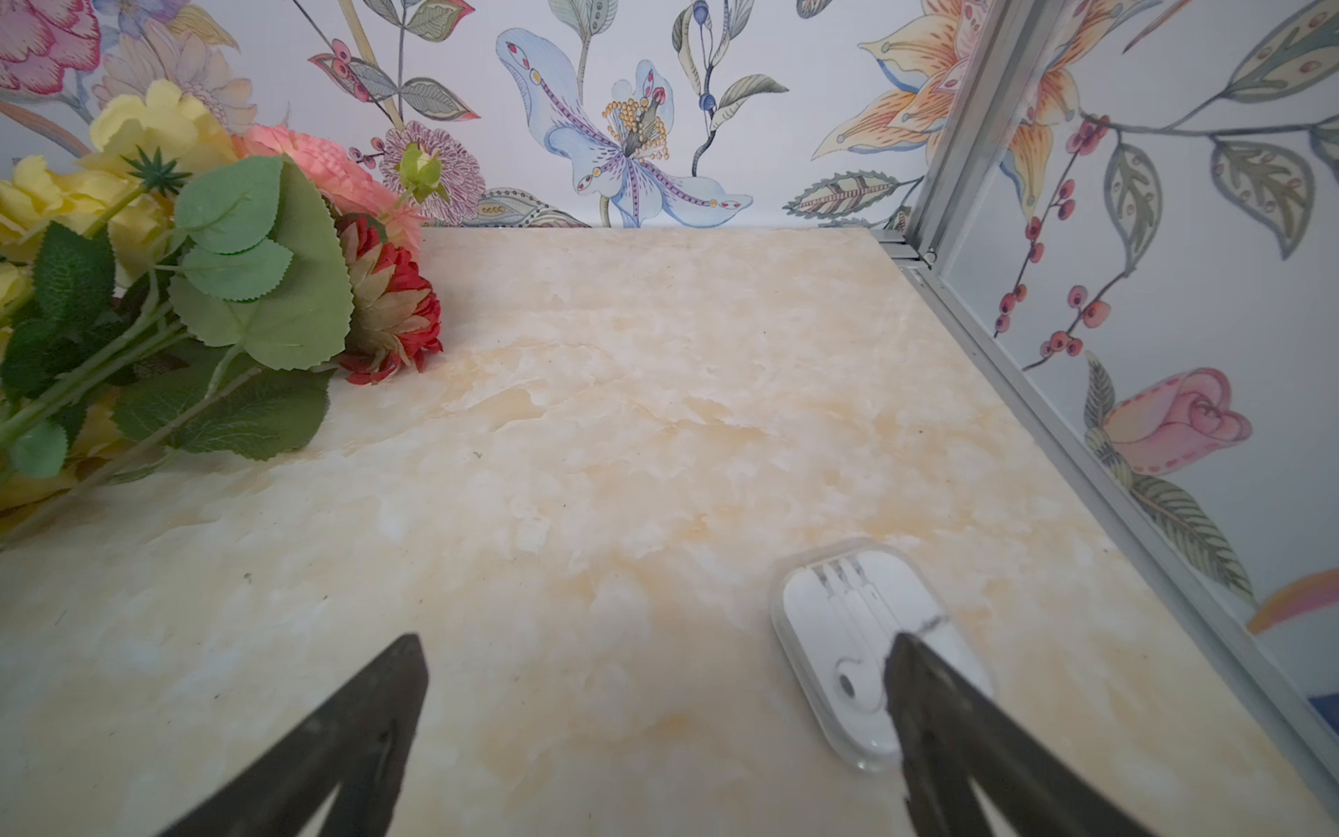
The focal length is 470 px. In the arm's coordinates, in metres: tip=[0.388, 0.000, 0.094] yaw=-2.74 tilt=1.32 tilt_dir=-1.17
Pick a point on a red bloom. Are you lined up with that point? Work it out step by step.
Red bloom: pixel (397, 309)
Going straight down, the gripper lands at: (649, 782)
Gap right in the image ≈ -0.145 m
Gap up in the image ≈ 0.190 m
Image right, in the arm's axes = (cos(yaw), sin(yaw)) = (cos(-2.74), sin(-2.74)) = (-0.920, -0.391)
Image up, in the arm's axes = (-sin(yaw), cos(yaw)) = (0.391, -0.920)
Move = gap right × image right + gap up × image up = -0.145 × (-0.920, -0.391) + 0.190 × (0.391, -0.920) = (0.208, -0.118) m
New position = tip + move = (0.388, 0.000) + (0.208, -0.118) = (0.596, -0.118) m
Distance to move = √(0.208² + (-0.118)²) = 0.239 m
Lined up (within 0.02 m)? 0.239 ≥ 0.02, so no
